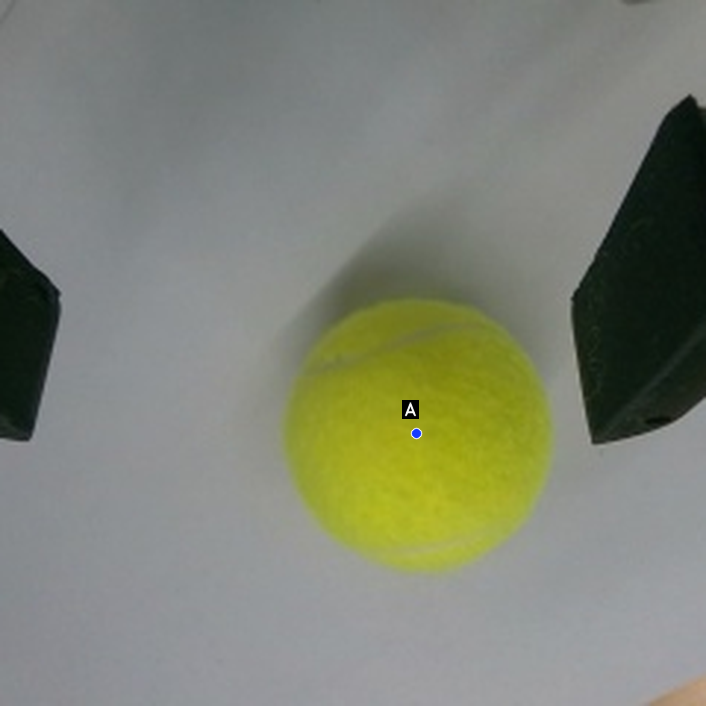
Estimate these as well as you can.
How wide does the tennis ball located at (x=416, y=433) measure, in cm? 6.2
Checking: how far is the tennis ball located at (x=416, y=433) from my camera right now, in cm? 13.1
